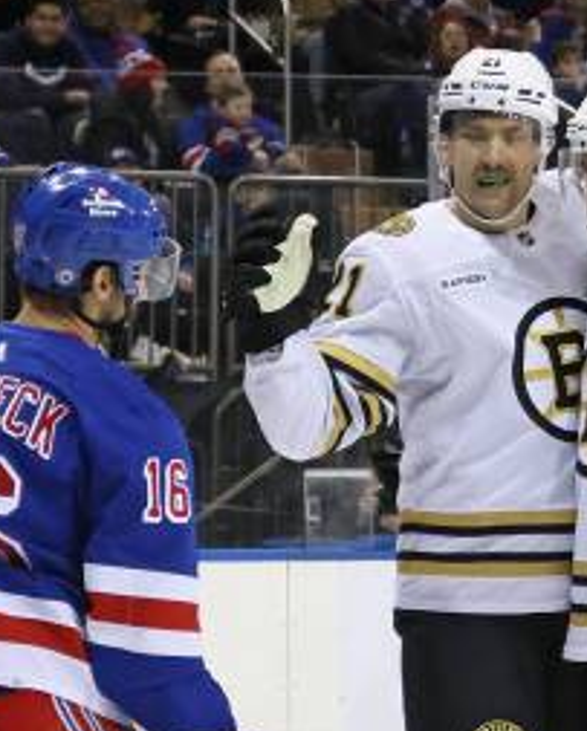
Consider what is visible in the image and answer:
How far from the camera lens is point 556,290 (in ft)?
25.1

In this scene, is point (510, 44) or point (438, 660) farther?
point (510, 44)

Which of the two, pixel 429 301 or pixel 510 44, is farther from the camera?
pixel 510 44

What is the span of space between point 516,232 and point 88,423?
1.51 meters

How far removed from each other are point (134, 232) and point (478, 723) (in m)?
1.08

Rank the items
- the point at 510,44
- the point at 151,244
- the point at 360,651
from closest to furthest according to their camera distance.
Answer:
the point at 151,244 → the point at 360,651 → the point at 510,44

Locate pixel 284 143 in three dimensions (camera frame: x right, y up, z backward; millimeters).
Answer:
(-24, 614, -16222)

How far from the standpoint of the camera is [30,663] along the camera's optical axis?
637 cm

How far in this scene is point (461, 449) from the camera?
24.8ft

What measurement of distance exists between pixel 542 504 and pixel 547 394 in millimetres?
150

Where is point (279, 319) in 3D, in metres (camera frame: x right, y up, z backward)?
(-0.02, 0.06, -7.20)

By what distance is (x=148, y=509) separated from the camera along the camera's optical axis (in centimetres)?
627

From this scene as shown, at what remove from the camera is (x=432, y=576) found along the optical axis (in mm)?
7518

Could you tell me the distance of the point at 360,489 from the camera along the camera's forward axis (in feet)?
51.3

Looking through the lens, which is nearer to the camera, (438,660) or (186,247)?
(438,660)

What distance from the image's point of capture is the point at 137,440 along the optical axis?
6312mm

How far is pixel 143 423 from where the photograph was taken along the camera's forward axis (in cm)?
634

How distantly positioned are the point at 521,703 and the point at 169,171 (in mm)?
8401

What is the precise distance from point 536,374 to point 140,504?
1390 millimetres

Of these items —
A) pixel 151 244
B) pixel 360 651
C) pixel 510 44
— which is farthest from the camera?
pixel 510 44

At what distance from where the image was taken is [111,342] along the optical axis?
671 centimetres

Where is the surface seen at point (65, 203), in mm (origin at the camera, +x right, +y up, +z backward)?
(-254, 180, -6536)

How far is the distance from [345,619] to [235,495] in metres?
0.46
